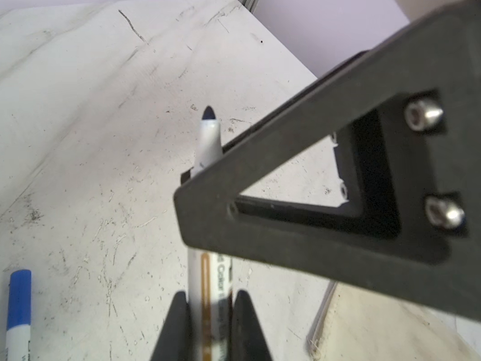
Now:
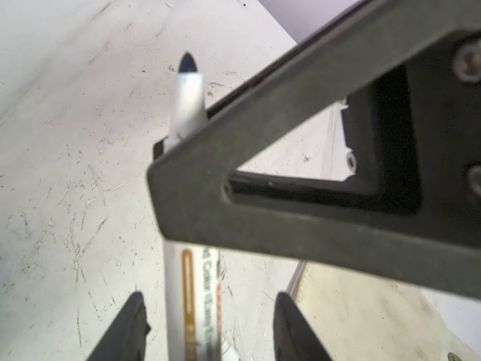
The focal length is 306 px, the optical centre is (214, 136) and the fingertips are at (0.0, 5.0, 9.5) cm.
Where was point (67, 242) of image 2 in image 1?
[100, 278]
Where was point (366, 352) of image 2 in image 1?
out of view
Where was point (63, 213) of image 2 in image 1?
[96, 249]
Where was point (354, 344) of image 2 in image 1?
out of view
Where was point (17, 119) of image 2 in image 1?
[57, 162]
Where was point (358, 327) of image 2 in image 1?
out of view
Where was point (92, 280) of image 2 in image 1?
[123, 314]
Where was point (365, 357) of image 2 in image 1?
out of view
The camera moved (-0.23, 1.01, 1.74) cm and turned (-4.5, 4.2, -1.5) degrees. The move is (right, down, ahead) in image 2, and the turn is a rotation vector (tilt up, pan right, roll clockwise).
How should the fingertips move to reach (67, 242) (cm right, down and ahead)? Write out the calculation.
Same point in image 1: (100, 278)
Lens distortion: small
Corrected for the turn = (100, 278) rotated by (4.5, -4.2, 1.5) degrees = (75, 250)
Parallax in x = 75 - 67 = 8 px, too small to triangulate
Depth ≈ 22.6 cm
Right of the camera ≈ -10.9 cm
Down from the camera ≈ 7.4 cm
From the fingertips = (right, down, depth) - fingertips = (-10.9, 7.4, 22.6) - (0.0, 5.0, 9.5) = (-10.9, 2.4, 13.1) cm
Would closing now pinch that exact spot? no
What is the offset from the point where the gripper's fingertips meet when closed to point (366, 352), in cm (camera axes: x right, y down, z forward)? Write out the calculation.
Same point in image 1: out of view, so can't triangulate
Depth ≈ 27.6 cm
Right of the camera ≈ 13.8 cm
Down from the camera ≈ 18.3 cm
From the fingertips = (right, down, depth) - fingertips = (13.8, 18.3, 27.6) - (0.0, 5.0, 9.5) = (13.8, 13.3, 18.1) cm
Would closing now pinch that exact spot? no
